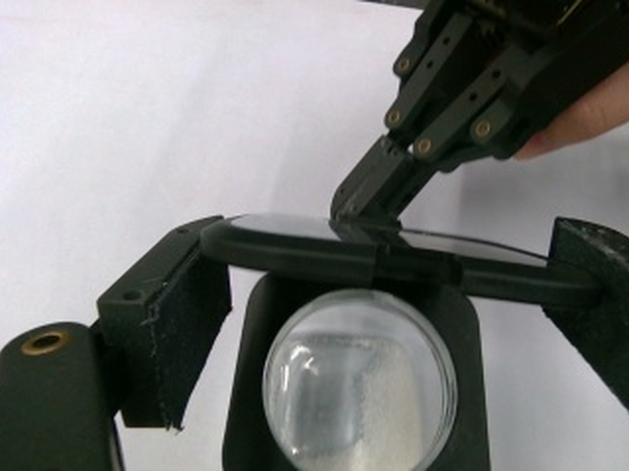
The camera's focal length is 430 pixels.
1. How far apart, point to point, are the spot at pixel column 168, row 436 and the spot at pixel column 510, row 322?
[A] 31.7 cm
[B] 9.3 cm
[C] 17.2 cm
[C] 17.2 cm
2. How far away does the spot at pixel column 510, row 322 sit from the point where this was shot?
[A] 36.3 cm
[B] 21.4 cm
[B] 21.4 cm
3. For the spot at pixel column 270, row 91 and the spot at pixel column 168, row 436, how much farther from the camera is the first?
[A] 9.4 cm
[B] 6.3 cm
[A] 9.4 cm
